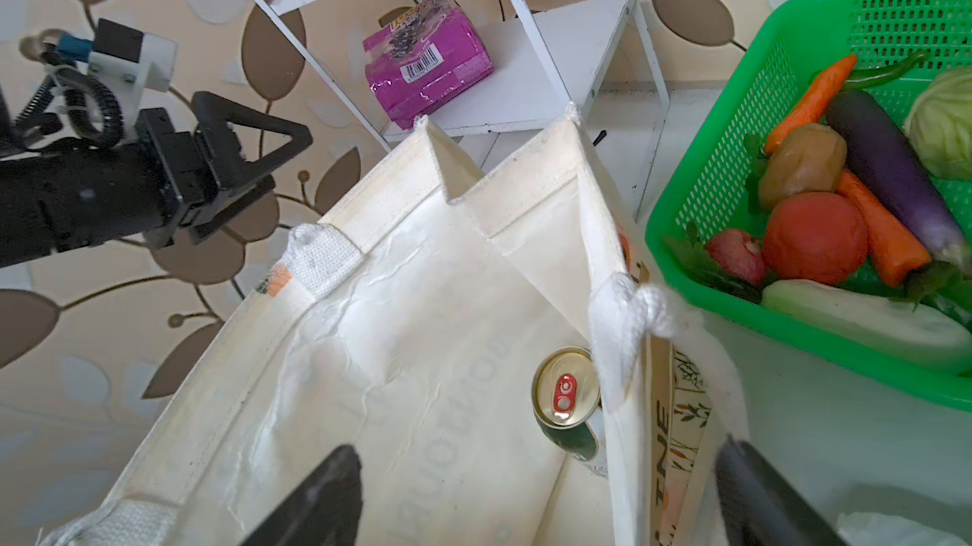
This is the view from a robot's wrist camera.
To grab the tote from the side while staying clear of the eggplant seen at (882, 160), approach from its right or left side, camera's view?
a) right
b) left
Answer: b
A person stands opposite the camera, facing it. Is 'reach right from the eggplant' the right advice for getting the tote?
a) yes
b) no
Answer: a
